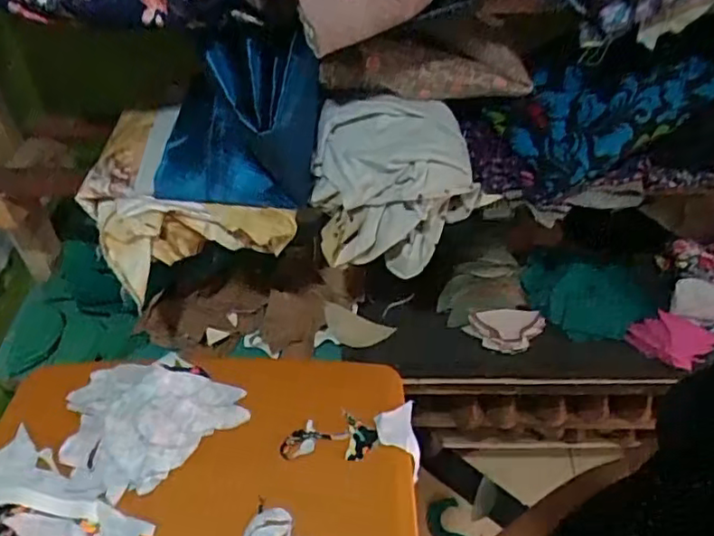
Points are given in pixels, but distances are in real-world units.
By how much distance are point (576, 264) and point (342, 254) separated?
1.484ft

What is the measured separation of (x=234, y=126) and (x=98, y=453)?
392 millimetres

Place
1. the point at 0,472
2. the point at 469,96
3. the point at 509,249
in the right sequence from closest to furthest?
1. the point at 0,472
2. the point at 469,96
3. the point at 509,249

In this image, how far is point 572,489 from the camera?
1.359 feet

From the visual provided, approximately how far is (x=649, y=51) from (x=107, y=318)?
2.715ft

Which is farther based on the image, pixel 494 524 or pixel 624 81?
pixel 494 524

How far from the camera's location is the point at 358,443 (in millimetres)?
687

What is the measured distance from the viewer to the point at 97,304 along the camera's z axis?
39.18 inches

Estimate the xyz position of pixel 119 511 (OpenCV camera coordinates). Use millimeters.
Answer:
(-243, 249, 638)

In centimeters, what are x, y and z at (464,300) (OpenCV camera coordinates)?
(16.2, 4.9, 94.2)

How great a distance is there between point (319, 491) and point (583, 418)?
599 millimetres

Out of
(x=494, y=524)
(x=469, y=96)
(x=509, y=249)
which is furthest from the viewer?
(x=494, y=524)

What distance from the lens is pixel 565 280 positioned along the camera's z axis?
98.4 cm

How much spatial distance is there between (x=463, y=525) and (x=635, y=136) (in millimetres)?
975

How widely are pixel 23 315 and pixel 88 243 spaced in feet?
0.52

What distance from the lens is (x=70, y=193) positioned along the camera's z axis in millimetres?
836

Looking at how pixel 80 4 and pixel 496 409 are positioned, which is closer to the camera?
pixel 80 4

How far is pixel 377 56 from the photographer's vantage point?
682mm

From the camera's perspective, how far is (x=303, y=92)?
0.71 meters

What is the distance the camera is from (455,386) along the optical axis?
906mm

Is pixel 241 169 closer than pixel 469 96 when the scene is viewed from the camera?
Yes

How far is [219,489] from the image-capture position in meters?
0.66

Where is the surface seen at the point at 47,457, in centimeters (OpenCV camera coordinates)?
(-34.2, 20.9, 68.7)
